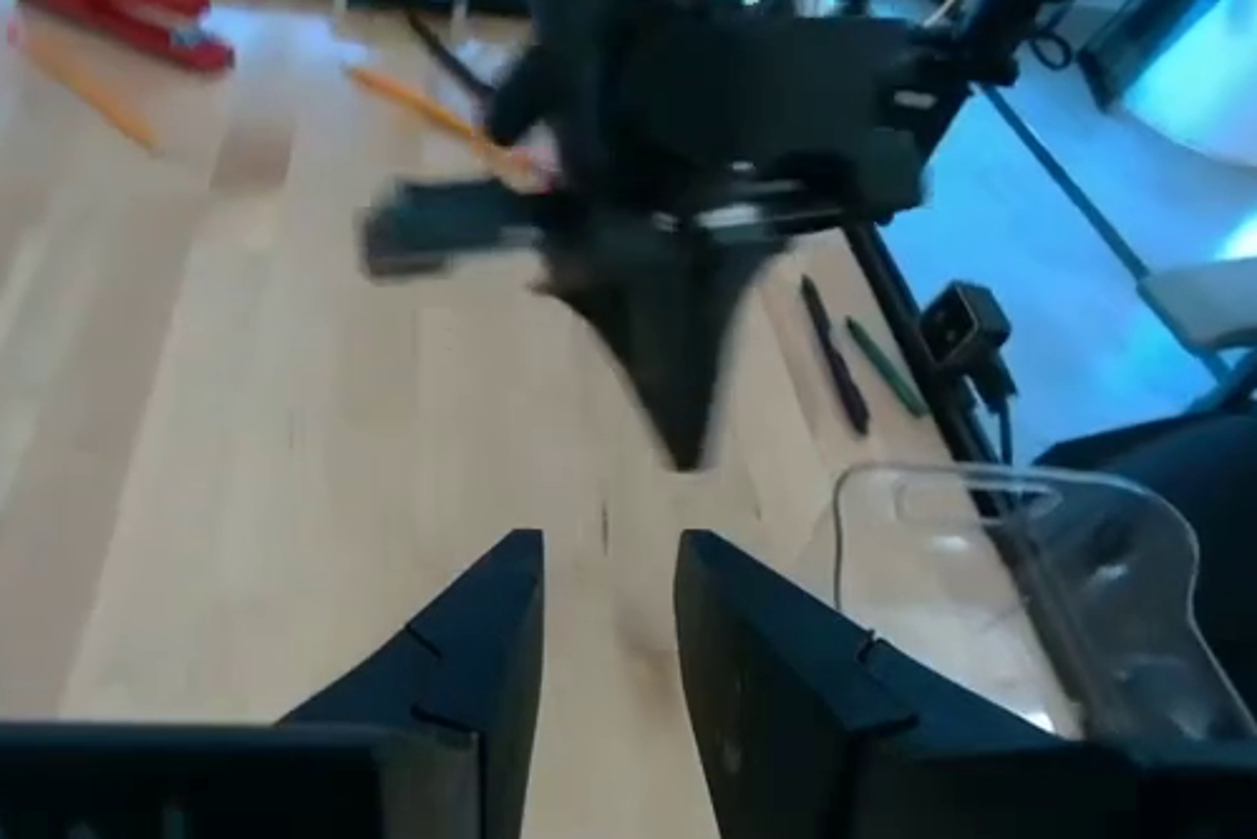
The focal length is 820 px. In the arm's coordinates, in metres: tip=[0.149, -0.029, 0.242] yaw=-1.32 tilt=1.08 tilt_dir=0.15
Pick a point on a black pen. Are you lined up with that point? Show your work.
Black pen: pixel (852, 404)
Spot straight below the gripper: below the image
Offset right in the image ≈ 0.234 m
Offset up in the image ≈ 0.290 m
Image right, in the arm's axes = (cos(yaw), sin(yaw)) = (cos(-1.32), sin(-1.32)) = (0.248, -0.969)
Image up, in the arm's axes = (-sin(yaw), cos(yaw)) = (0.969, 0.248)
Move = offset right × image right + offset up × image up = 0.234 × (0.248, -0.969) + 0.290 × (0.969, 0.248) = (0.339, -0.155) m
Goal = tip + move = (0.149, -0.029) + (0.339, -0.155) = (0.488, -0.184) m
Distance to move = √(0.339² + (-0.155)²) = 0.373 m
Lined up (within 0.02 m)? 0.373 ≥ 0.02, so no
